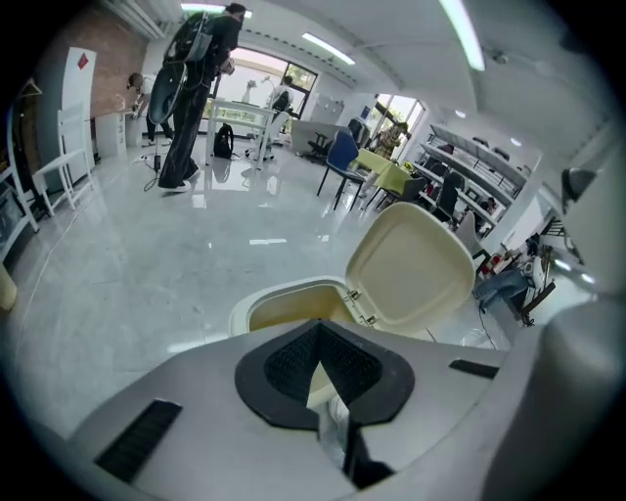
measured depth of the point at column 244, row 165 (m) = 1.796
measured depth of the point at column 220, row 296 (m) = 0.574
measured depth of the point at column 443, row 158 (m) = 1.894
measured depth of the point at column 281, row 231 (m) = 1.059
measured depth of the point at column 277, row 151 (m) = 3.313
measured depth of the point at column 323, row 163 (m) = 3.941
